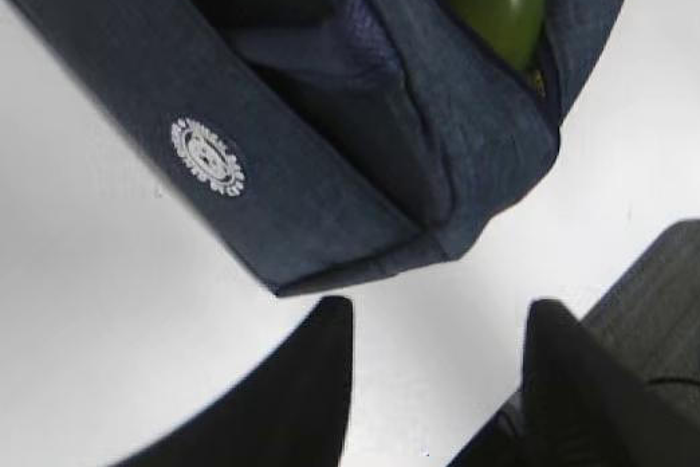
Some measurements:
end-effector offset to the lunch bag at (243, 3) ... 0.054 meters to the left, then 0.046 meters up, then 0.085 meters forward
